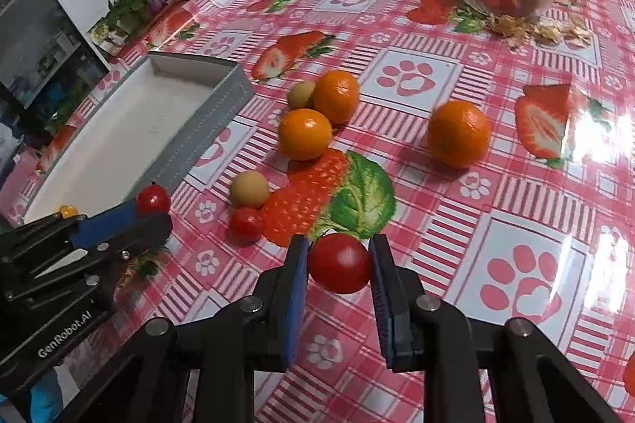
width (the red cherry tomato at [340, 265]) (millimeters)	25
